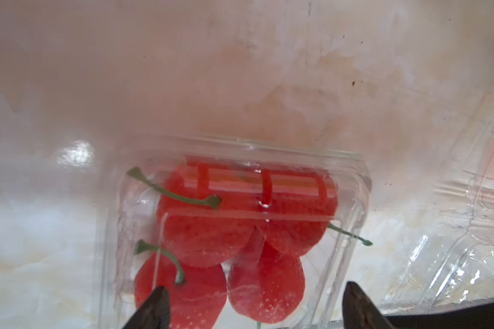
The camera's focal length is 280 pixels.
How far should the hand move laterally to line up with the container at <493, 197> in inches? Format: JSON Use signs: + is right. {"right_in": 7.6}
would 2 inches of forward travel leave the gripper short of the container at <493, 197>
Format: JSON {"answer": true}
